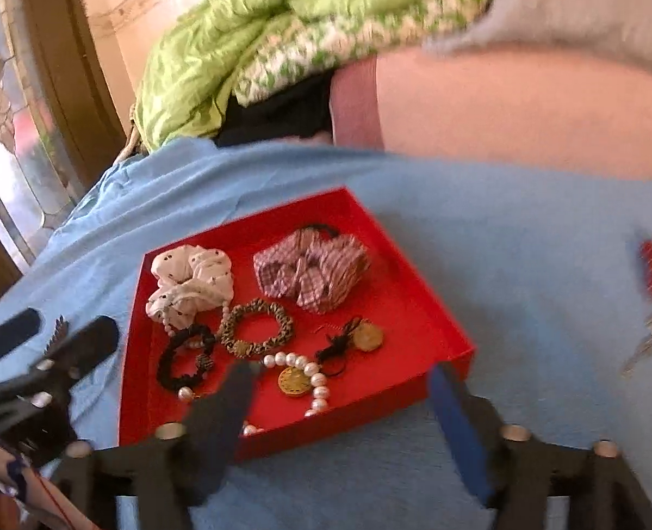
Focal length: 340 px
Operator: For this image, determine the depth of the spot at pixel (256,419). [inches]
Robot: about 8.0 in
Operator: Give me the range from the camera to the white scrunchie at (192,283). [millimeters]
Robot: about 272 mm
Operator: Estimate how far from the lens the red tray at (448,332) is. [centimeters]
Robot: about 21.0 cm
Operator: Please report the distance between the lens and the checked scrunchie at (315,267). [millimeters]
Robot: about 274 mm
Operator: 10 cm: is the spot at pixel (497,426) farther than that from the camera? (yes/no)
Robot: no
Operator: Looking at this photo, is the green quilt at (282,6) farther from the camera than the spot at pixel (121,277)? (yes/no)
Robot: yes
